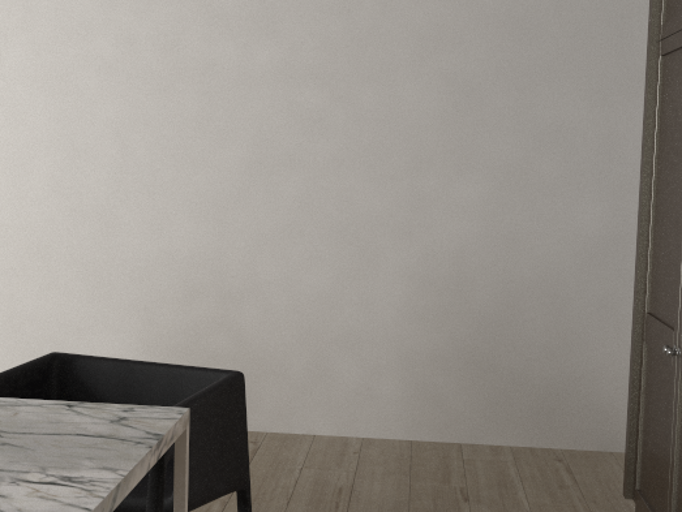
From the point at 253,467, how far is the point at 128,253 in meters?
1.09

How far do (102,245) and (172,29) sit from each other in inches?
36.4

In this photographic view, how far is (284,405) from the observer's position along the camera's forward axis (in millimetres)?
4705

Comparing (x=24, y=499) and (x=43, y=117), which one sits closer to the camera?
(x=24, y=499)

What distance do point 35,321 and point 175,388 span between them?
205cm

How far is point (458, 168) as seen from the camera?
15.0ft

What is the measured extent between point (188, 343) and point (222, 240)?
45 centimetres

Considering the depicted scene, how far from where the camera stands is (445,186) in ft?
15.1

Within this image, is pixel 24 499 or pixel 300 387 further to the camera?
pixel 300 387

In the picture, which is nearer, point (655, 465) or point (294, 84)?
point (655, 465)

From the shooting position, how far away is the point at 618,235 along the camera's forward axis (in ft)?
15.0

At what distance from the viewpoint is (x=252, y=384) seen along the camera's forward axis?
185 inches

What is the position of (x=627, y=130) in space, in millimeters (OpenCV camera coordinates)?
(1097, -481, 4524)

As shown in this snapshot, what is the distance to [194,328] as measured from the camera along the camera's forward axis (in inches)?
185

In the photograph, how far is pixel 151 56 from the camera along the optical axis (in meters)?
4.63

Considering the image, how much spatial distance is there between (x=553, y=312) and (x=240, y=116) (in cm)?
146

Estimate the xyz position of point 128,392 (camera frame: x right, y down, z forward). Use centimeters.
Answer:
(-54, 35, 293)

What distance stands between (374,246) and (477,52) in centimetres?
86

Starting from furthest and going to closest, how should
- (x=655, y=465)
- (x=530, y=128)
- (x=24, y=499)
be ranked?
(x=530, y=128), (x=655, y=465), (x=24, y=499)

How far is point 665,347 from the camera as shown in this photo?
3.07 meters

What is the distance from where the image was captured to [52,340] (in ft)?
15.6

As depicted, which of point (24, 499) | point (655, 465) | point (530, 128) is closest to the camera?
point (24, 499)

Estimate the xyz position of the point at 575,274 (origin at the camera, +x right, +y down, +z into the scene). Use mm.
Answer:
(912, 71, 4582)
